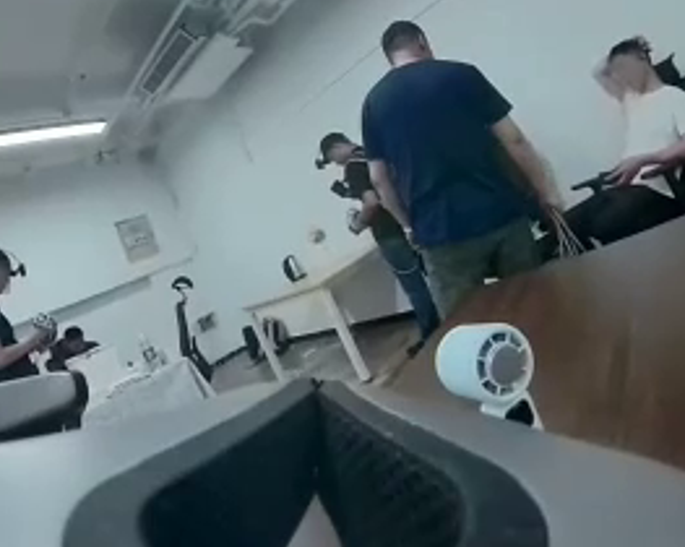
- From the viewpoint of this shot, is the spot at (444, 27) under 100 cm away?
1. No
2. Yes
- 1
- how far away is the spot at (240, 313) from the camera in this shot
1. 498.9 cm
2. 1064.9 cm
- 1
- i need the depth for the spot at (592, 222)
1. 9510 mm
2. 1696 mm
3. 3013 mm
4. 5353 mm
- 2
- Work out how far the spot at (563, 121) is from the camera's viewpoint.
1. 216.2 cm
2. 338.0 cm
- 1
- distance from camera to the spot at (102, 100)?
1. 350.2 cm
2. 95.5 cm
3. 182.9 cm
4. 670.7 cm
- 1
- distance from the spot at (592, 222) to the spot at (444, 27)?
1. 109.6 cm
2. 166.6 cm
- 2
